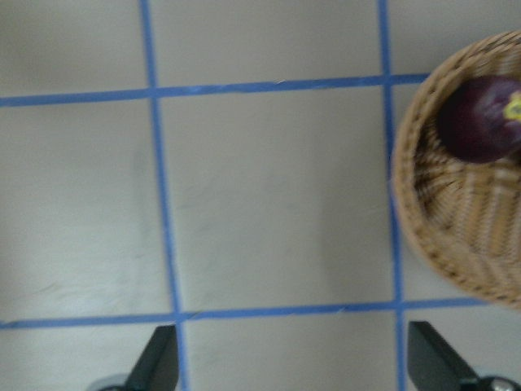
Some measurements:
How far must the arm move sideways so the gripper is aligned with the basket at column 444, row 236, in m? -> Should be 0.168 m right.
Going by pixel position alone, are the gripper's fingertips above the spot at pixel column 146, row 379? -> Yes.
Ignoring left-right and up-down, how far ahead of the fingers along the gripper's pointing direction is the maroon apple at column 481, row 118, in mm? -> 183 mm from the fingertips.
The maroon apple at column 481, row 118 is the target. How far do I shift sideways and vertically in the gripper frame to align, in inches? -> Move 7.0 in right and 4.3 in up.
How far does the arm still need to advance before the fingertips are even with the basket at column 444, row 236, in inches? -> 8.6 in or so.
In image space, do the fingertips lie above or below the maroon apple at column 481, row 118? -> The fingertips appear below the maroon apple at column 481, row 118 in the shot.
